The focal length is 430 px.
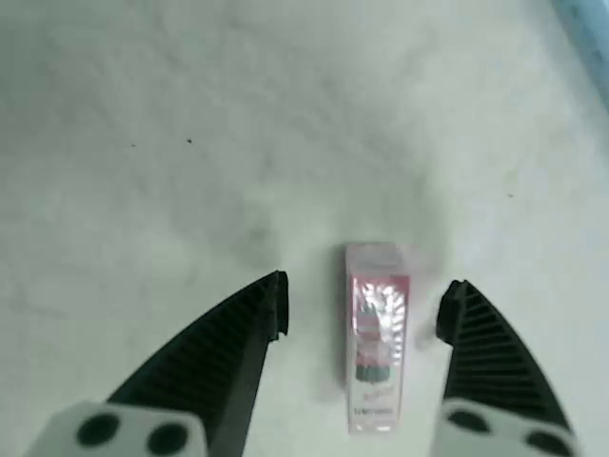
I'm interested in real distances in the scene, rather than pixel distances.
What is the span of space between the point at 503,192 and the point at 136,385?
0.367 ft

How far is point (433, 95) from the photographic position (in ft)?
0.397

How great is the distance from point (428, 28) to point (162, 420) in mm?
111

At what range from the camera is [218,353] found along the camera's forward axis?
9.8 cm

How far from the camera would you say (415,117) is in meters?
0.123

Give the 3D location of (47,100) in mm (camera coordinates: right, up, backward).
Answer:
(-77, 37, -123)

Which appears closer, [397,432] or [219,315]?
[219,315]

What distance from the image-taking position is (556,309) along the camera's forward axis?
0.146m

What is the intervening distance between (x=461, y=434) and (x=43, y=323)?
145mm

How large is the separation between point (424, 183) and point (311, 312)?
0.058 m

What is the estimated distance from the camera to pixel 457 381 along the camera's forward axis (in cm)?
8.7

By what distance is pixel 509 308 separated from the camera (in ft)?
0.480

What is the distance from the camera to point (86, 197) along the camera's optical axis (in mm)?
135

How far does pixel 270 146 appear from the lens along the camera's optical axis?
0.127 metres

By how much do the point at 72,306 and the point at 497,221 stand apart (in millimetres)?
145

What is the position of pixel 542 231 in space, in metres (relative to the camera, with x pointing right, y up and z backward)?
(0.072, -0.001, -0.135)

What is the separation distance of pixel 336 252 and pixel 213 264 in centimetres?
4.1

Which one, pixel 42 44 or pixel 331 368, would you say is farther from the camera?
pixel 331 368

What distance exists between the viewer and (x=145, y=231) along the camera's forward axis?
0.139 meters

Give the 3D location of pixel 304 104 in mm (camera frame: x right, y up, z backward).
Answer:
(-3, 36, -123)
